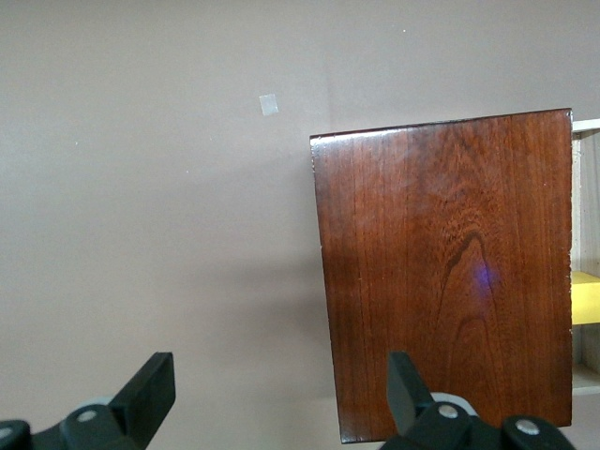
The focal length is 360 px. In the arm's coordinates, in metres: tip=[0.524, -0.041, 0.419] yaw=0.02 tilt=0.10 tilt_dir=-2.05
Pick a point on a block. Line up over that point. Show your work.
Block: pixel (585, 298)
Where the gripper would land: (308, 222)
Offset right in the picture ≈ 0.315 m
Offset up in the picture ≈ -0.062 m
Picture right, in the arm's axes = (cos(yaw), sin(yaw)) = (cos(0.02), sin(0.02)) = (1.000, 0.020)
Picture up, in the arm's axes = (-sin(yaw), cos(yaw)) = (-0.020, 1.000)
Move = offset right × picture right + offset up × picture up = 0.315 × (1.000, 0.020) + (-0.062) × (-0.020, 1.000) = (0.316, -0.056) m
Goal = tip + move = (0.524, -0.041) + (0.316, -0.056) = (0.840, -0.097) m
Distance to move = √(0.316² + (-0.056)²) = 0.321 m
Lined up before the move (within 0.02 m)? 0.321 ≥ 0.02, so no
